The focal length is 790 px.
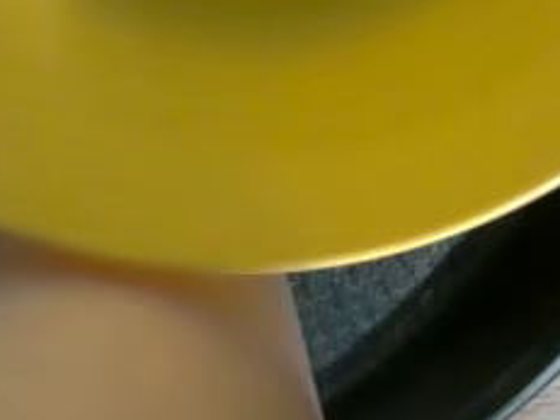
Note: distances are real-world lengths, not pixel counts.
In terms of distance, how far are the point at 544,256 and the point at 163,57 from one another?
0.07 meters

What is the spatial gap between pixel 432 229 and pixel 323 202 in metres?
0.01

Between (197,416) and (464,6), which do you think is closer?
(197,416)

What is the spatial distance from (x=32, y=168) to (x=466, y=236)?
8.2 centimetres

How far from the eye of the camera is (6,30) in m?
0.10

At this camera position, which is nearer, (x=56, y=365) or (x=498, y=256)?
(x=56, y=365)

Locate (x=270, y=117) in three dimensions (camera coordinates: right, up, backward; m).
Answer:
(-0.001, 0.012, -0.106)

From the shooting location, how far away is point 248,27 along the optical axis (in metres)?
0.12

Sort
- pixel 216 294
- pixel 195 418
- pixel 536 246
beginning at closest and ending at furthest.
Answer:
pixel 195 418 → pixel 216 294 → pixel 536 246

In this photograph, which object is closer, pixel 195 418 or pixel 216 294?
pixel 195 418

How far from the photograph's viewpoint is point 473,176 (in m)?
0.09

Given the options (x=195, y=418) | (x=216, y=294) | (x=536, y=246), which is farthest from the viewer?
(x=536, y=246)

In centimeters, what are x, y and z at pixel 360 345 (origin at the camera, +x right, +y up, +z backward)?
(1.6, -2.7, -15.7)

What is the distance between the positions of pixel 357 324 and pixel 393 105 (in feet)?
0.21

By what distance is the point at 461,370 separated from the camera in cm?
14.5

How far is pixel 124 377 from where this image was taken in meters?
0.08

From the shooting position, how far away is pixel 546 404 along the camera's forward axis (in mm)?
170

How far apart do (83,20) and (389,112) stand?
45 mm

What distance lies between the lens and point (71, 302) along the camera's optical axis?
88 millimetres

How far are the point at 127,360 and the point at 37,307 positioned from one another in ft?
0.04

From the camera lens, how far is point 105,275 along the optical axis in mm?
94

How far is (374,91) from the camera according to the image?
0.349 feet

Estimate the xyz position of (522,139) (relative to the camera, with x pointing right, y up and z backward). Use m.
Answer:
(0.027, 0.008, -0.089)
